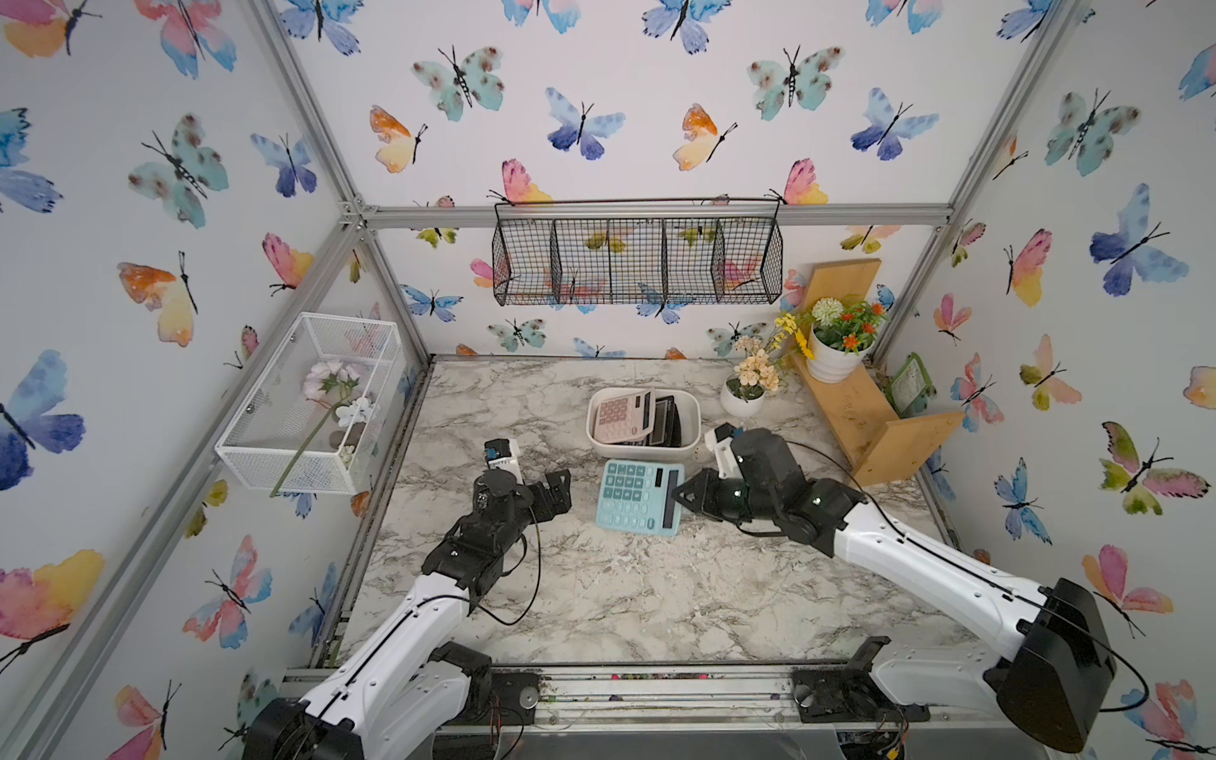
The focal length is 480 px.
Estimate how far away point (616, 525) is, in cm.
79.0
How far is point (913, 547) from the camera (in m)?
0.496
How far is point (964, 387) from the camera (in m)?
0.953
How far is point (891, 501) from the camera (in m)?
0.979
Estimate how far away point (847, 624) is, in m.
0.828
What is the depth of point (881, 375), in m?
1.241
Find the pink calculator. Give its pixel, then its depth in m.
(626, 417), 1.042 m
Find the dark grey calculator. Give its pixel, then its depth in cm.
(667, 427), 101.3 cm
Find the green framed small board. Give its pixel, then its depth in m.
(911, 382), 1.129 m
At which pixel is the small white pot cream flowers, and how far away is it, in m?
(745, 392), 1.090 m
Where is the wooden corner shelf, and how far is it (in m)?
(861, 417), 1.027 m
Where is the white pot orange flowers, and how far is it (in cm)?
(840, 334), 100.5 cm
